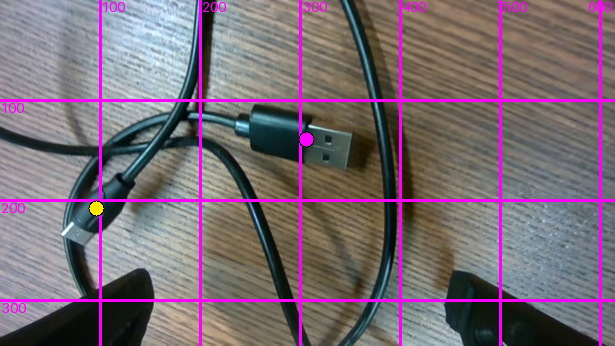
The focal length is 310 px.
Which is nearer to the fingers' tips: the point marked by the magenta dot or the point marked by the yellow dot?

The point marked by the magenta dot.

